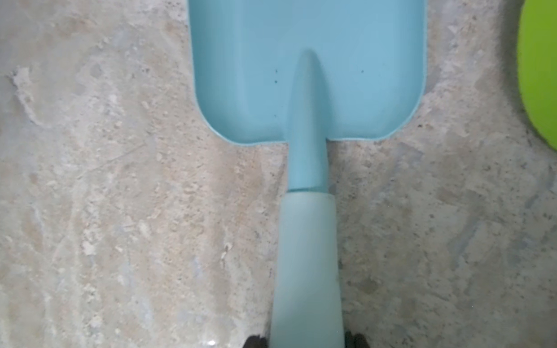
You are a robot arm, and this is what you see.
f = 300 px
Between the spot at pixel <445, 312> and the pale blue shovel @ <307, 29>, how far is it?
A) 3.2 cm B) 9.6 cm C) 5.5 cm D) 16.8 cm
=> B) 9.6 cm
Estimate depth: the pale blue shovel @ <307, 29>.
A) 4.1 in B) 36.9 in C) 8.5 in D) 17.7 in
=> A) 4.1 in
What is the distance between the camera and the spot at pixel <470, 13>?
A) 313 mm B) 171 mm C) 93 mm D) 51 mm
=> C) 93 mm
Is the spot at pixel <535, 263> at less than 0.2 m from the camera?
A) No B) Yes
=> B) Yes
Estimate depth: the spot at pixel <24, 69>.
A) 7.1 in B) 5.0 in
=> B) 5.0 in
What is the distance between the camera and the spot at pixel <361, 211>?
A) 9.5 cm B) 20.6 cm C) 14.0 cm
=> A) 9.5 cm
